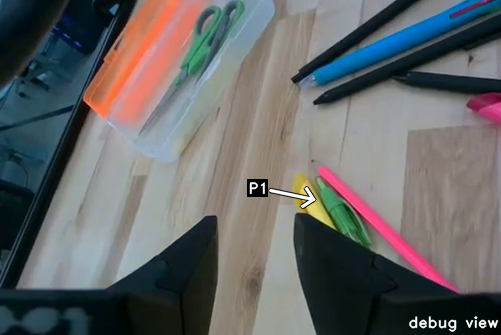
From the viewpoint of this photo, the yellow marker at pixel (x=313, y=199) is 23 centimetres away.
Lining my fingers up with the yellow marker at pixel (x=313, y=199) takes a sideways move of 5 centimetres to the right.
